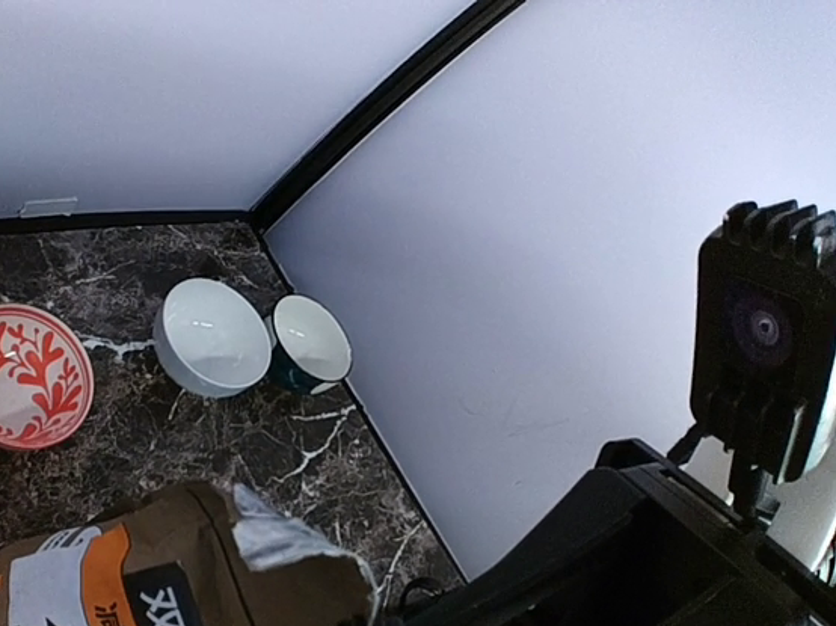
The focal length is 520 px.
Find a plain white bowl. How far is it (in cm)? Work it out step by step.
Location: (212, 340)
Edge pixels: (167, 298), (254, 384)
Size in pixels = sqrt((254 - 167)**2 + (384 - 298)**2) = 122 px
True size ~ 11.3 cm
Depth = focal length * true size / size in pixels = 520 * 11.3 / 122 = 48.2 cm
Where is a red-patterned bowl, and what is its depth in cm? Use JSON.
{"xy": [17, 365], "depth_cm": 34.6}
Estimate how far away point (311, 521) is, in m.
0.52
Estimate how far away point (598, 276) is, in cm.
55.6
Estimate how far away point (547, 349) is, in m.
0.60
